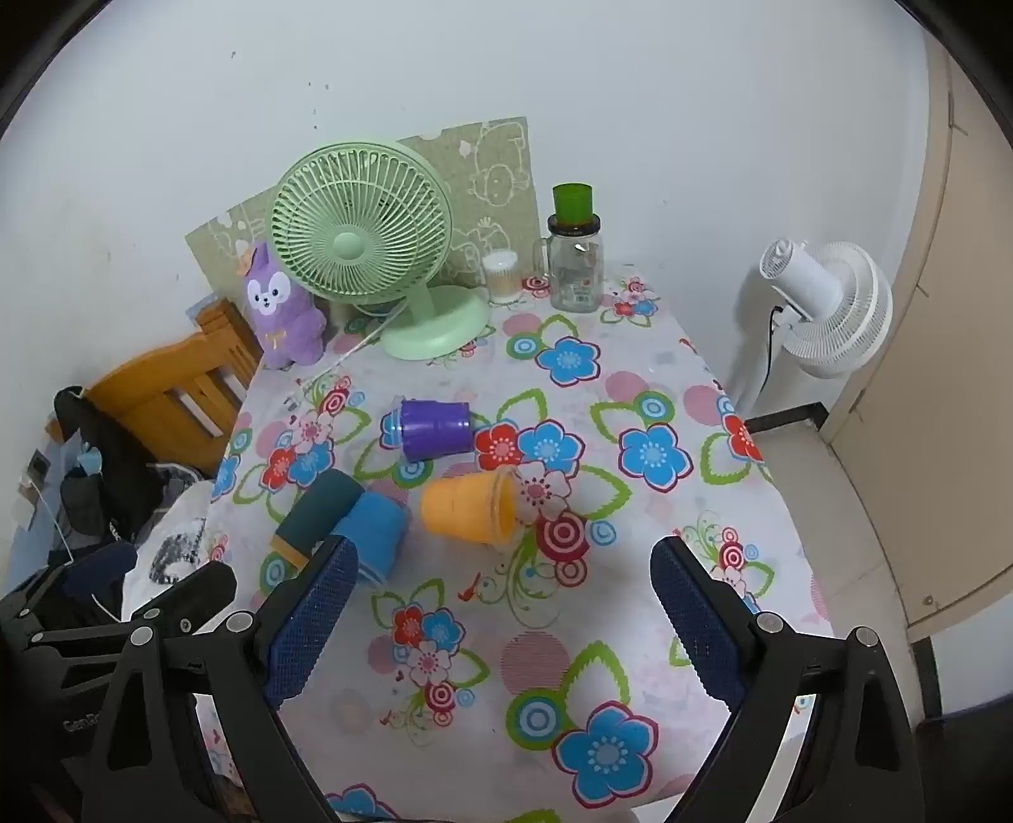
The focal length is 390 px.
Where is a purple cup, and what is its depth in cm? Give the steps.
Location: (437, 429)
Opposite edges: (400, 432), (471, 425)
Size in the image = sqrt((471 - 400)^2 + (432 - 425)^2) = 71 px
Actual size: about 7.3 cm
Depth = focal length * actual size / size in the image = 390 * 7.3 / 71 = 40.1 cm
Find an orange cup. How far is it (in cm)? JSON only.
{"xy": [470, 506], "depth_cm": 32.1}
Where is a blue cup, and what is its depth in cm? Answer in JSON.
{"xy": [374, 528], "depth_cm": 33.1}
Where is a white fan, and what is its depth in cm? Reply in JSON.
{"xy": [823, 304], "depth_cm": 50.6}
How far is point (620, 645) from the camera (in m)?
0.28
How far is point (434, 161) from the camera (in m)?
0.47
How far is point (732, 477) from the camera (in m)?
0.36
